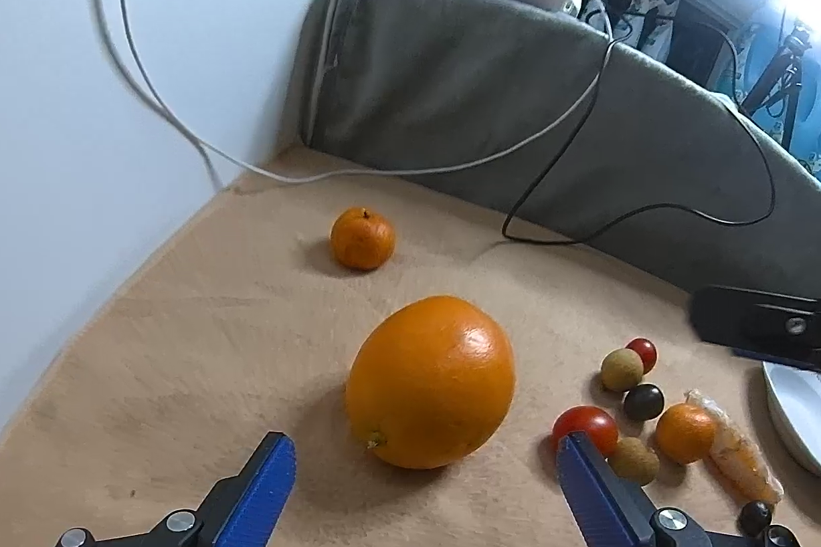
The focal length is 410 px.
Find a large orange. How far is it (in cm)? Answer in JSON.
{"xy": [429, 385], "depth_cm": 13.6}
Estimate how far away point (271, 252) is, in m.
0.238
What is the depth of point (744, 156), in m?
0.270
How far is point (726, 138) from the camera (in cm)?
26.7
